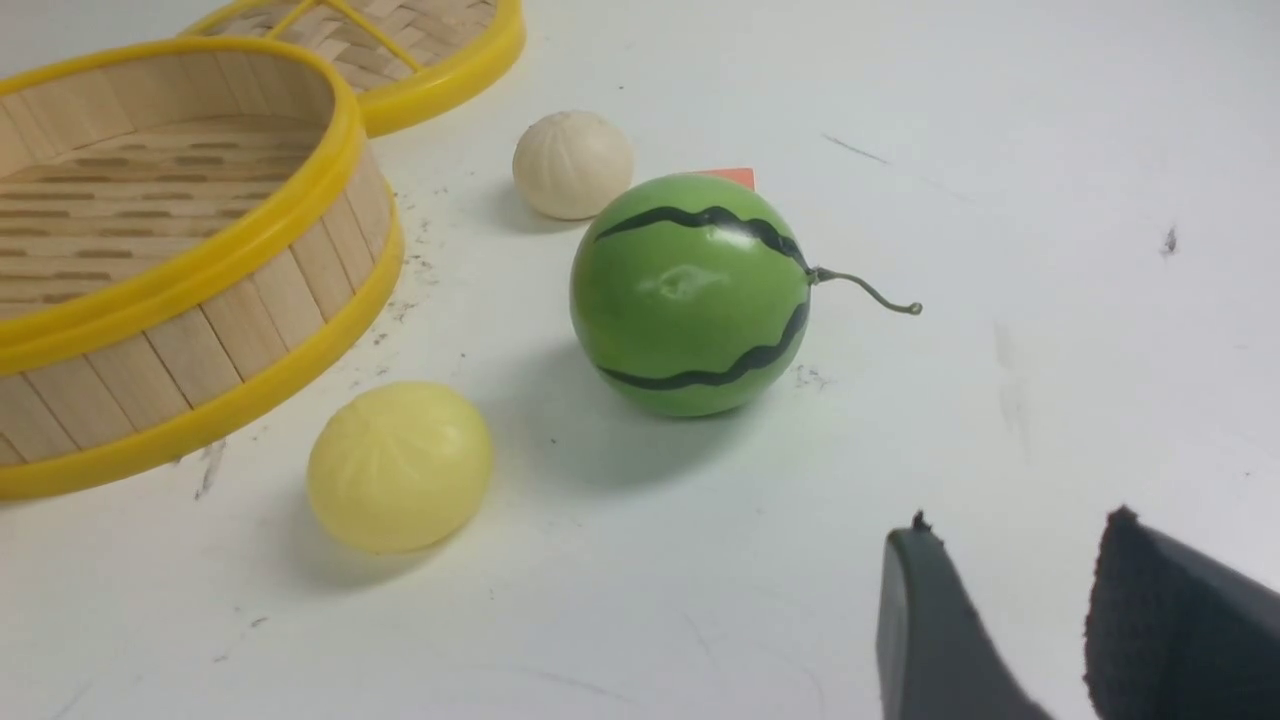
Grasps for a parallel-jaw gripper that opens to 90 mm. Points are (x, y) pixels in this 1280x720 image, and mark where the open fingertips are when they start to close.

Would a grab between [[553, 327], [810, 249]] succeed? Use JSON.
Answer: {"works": true}

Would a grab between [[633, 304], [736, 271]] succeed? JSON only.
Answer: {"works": false, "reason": "too_narrow"}

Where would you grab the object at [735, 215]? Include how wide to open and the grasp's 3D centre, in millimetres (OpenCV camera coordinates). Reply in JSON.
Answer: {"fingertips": [[550, 327], [823, 259]], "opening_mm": 88, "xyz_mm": [9, -26, 279]}

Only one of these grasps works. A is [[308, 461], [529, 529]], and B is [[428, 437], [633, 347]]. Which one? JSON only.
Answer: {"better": "A", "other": "finger_hits_object"}

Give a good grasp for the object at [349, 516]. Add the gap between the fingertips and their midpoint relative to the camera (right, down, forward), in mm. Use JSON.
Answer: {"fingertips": [[291, 548], [526, 439]], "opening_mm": 77, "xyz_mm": [-76, 36, 283]}

